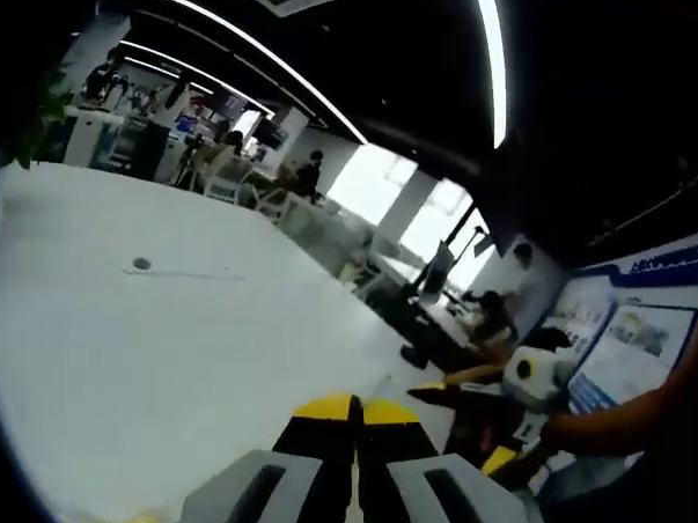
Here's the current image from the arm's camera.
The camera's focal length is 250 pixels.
Query: What depth does the camera see the spot at pixel x=284, y=267 at?
Result: roughly 0.74 m
Query: What is the distance between the camera and the spot at pixel x=387, y=160?
Result: roughly 5.00 m
Query: How far is the spot at pixel x=539, y=299 away from the spot at pixel x=284, y=267?
Result: roughly 4.19 m
